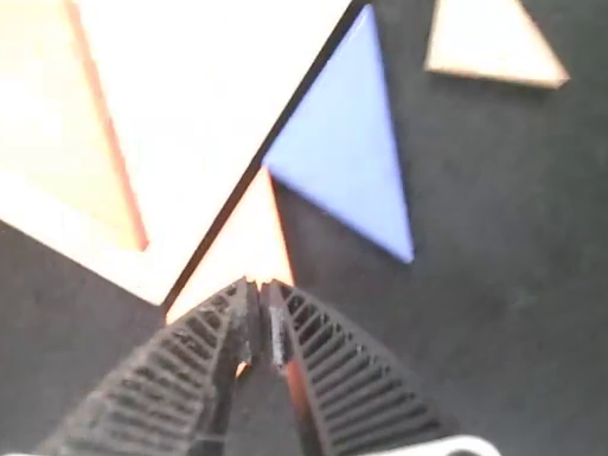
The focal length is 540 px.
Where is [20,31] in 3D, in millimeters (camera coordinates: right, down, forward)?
(-69, -48, 131)

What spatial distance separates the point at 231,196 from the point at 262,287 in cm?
2.6

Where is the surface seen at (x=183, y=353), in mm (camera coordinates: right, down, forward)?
(-22, 23, 99)

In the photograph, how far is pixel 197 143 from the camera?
139 millimetres

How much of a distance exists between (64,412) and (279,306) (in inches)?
3.26

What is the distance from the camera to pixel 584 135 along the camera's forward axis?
14.9 centimetres

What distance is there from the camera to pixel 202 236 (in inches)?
5.62

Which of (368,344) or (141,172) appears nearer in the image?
(368,344)

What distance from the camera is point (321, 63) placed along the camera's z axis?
0.138m

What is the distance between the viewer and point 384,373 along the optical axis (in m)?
0.097

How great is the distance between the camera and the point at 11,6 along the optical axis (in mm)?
131

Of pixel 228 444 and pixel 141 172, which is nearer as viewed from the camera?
pixel 141 172

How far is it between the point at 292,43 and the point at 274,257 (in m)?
0.055

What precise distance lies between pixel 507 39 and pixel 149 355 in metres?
0.113

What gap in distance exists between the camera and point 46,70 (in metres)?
0.133

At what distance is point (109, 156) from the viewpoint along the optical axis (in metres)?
0.138

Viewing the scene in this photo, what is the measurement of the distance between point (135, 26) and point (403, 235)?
0.284 ft

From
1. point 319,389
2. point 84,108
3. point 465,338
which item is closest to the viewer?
point 319,389

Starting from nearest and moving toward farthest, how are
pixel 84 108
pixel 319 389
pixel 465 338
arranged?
pixel 319 389
pixel 84 108
pixel 465 338

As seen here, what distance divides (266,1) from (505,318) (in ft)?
0.359

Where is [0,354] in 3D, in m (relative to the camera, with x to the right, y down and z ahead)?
(-0.085, 0.036, 0.152)

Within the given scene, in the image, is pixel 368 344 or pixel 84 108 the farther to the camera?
pixel 84 108

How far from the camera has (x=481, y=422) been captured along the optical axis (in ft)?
0.537
